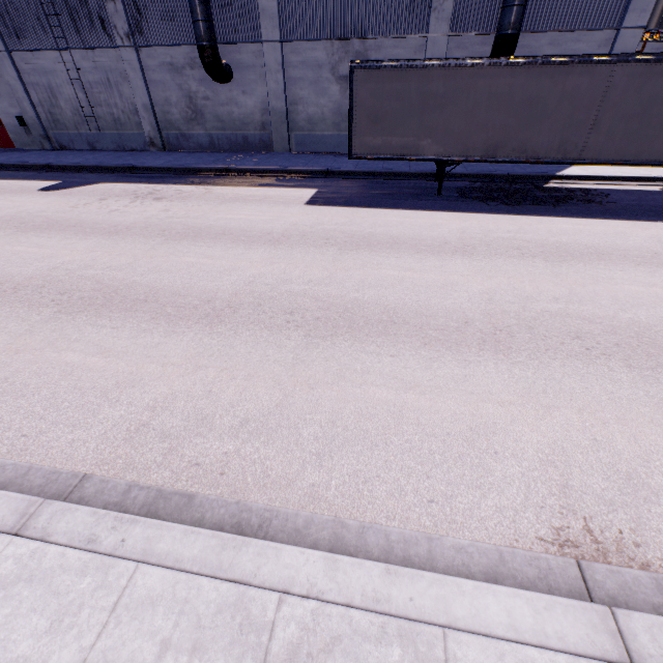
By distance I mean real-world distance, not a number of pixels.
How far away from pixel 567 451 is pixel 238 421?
4.01 meters

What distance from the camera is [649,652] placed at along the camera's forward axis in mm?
2318

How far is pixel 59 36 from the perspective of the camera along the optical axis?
18.0m

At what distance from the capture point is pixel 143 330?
233 inches

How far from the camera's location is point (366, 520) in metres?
3.31

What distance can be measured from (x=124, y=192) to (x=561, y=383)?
16213 mm

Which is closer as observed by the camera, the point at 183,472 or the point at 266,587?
the point at 266,587

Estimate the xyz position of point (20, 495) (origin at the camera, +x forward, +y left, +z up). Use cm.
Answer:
(327, 307, -162)

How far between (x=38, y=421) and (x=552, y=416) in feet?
22.0

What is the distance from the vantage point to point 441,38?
15.3 metres

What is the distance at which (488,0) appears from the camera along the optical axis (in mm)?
14477

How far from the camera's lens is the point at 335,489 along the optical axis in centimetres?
357

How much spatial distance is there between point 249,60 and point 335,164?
7.33 m

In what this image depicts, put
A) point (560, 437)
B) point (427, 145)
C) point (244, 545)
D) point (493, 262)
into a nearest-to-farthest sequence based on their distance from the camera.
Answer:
point (244, 545) → point (560, 437) → point (493, 262) → point (427, 145)

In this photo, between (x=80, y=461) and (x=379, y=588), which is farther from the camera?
(x=80, y=461)

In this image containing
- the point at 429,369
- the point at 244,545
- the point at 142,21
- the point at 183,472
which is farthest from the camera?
the point at 142,21

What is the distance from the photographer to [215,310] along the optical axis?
21.1 ft

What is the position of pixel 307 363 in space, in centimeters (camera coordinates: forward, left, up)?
(519, 38, -49)

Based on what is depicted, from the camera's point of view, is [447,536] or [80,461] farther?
[80,461]

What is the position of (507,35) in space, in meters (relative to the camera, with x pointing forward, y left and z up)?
(13.69, -7.25, 12.21)

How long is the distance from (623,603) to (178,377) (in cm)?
541

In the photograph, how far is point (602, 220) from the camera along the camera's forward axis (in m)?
10.2

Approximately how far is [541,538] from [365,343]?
3308 mm
